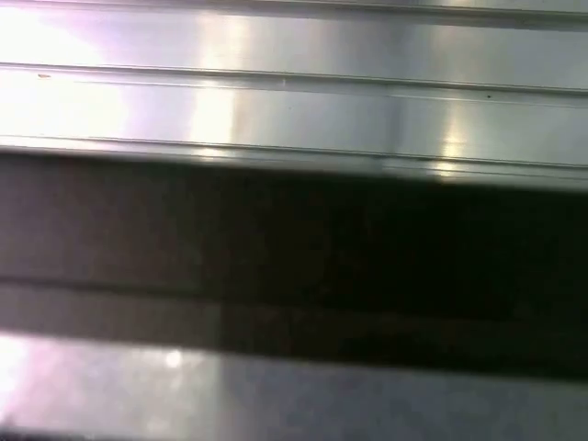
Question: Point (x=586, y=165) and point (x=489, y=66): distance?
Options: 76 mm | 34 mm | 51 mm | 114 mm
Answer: 76 mm

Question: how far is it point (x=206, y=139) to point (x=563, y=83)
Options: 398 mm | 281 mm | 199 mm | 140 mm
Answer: 199 mm

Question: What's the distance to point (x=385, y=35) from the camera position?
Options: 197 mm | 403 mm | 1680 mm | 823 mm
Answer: 197 mm

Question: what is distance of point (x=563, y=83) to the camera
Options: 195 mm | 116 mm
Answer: 195 mm

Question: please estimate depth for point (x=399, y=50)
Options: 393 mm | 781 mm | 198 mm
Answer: 198 mm

